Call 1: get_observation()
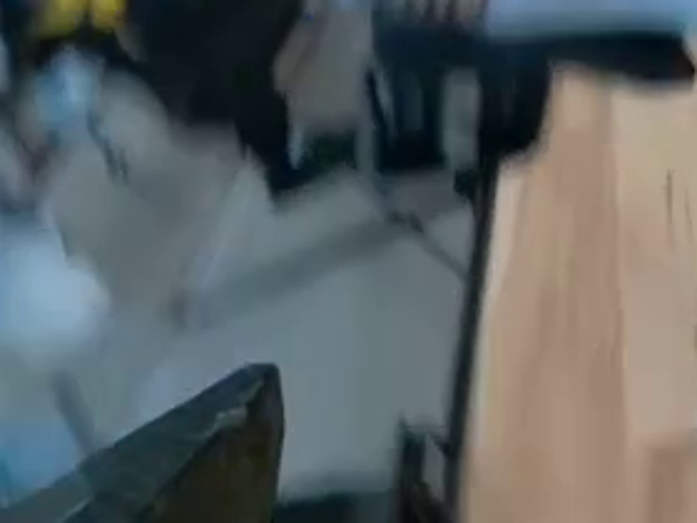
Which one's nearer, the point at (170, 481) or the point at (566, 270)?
point at (170, 481)

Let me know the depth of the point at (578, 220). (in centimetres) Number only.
51.3

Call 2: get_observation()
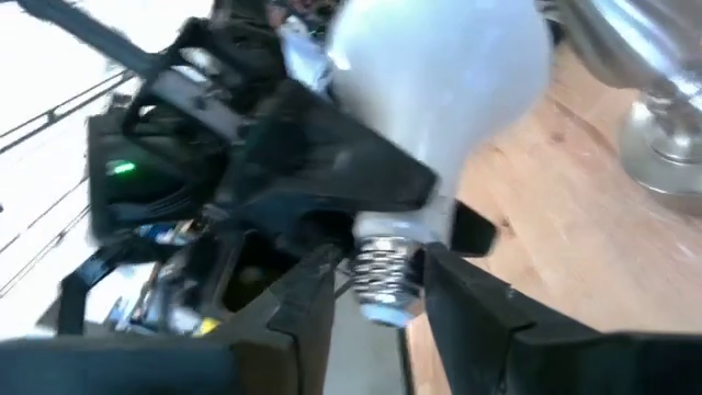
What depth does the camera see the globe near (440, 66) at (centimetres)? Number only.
11.6

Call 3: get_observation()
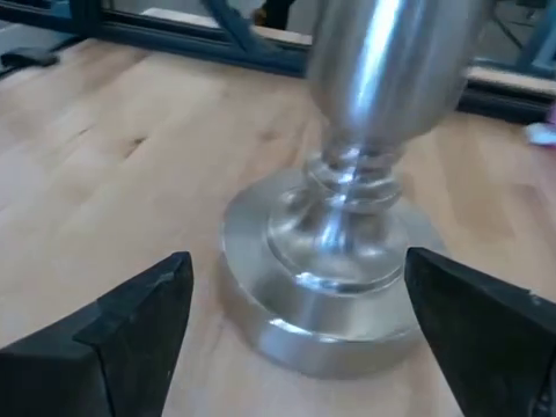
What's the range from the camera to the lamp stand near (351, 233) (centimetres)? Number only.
19.6

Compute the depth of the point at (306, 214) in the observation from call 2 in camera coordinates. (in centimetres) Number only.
13.1

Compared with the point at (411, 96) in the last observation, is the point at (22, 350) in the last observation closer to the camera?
Yes

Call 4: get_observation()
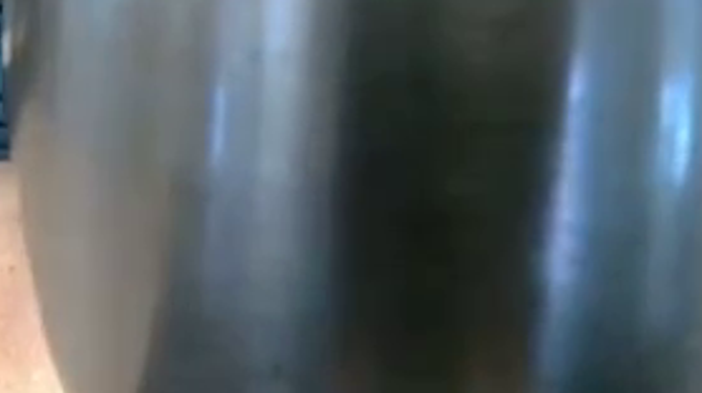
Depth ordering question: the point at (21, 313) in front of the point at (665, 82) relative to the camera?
No

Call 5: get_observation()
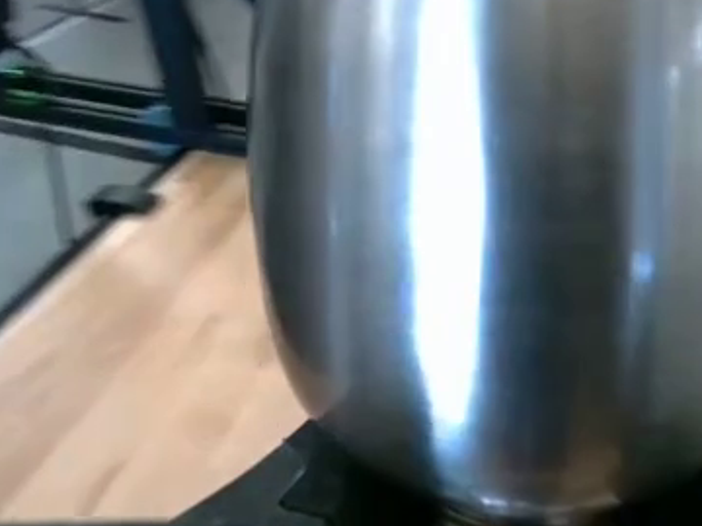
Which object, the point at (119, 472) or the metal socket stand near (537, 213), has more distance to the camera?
point at (119, 472)

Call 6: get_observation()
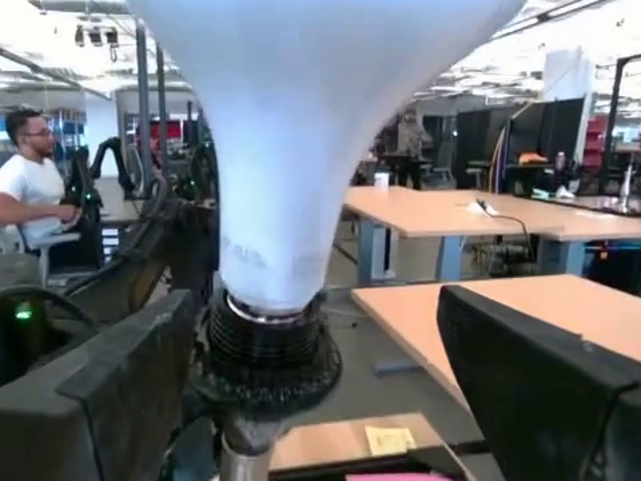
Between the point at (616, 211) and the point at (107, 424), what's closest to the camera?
point at (107, 424)

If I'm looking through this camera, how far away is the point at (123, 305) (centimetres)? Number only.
33.4

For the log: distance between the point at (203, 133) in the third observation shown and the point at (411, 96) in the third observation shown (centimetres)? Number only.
24.0

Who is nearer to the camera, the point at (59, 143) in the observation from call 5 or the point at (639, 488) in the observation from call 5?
point at (639, 488) in the observation from call 5

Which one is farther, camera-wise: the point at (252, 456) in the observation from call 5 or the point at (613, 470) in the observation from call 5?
point at (252, 456) in the observation from call 5

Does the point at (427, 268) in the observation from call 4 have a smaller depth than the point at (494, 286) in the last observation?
Yes

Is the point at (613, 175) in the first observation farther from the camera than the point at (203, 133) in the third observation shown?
Yes

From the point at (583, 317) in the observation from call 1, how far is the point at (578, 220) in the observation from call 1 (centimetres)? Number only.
8.4

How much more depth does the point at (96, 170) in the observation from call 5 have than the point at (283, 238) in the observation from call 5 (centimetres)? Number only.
57.7

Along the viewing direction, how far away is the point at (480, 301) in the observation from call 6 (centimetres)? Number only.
9.8

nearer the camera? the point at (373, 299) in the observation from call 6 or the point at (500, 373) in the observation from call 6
point at (500, 373) in the observation from call 6

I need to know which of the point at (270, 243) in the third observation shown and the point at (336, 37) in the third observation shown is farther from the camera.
point at (270, 243) in the third observation shown

